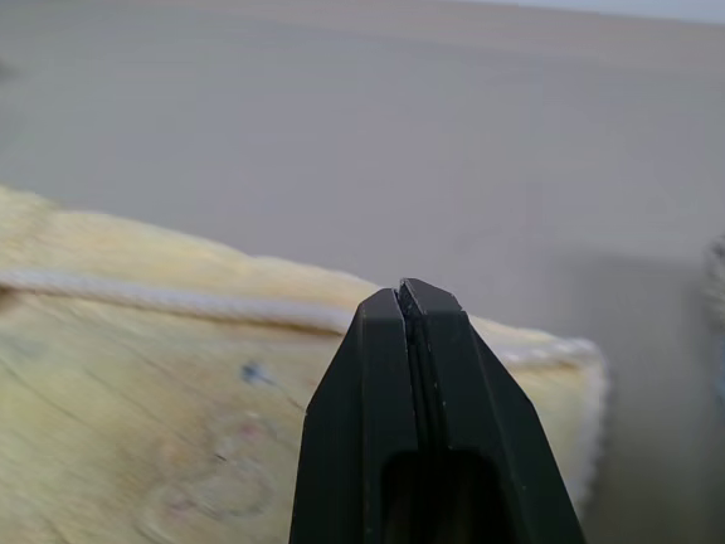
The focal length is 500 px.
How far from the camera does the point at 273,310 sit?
0.177m

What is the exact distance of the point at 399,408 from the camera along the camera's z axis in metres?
0.064

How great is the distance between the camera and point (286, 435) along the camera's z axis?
141 millimetres

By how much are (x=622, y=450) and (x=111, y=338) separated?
0.164 m

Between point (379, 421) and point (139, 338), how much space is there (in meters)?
0.135

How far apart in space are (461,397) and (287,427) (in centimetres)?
9.0

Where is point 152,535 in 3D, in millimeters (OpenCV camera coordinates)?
(-52, 66, 122)

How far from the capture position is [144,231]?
0.713 feet

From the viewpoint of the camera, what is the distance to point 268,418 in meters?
0.145

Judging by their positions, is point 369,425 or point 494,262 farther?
point 494,262

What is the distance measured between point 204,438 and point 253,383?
2.2cm

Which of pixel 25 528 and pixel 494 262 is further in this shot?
pixel 494 262

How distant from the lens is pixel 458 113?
0.326 meters

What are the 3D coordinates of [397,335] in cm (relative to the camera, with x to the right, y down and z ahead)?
(0.5, 1.0, 7.6)

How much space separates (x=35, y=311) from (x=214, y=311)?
0.225 ft

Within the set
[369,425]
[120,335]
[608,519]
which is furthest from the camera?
[120,335]

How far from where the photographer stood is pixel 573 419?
145 millimetres

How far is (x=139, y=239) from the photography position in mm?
212

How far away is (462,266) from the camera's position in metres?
0.203

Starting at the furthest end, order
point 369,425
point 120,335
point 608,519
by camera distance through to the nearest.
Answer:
point 120,335 > point 608,519 > point 369,425

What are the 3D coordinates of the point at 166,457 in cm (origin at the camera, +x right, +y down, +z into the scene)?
(-5.5, 5.2, 13.7)

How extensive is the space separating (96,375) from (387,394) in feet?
0.424

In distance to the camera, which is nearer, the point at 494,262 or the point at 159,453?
the point at 159,453
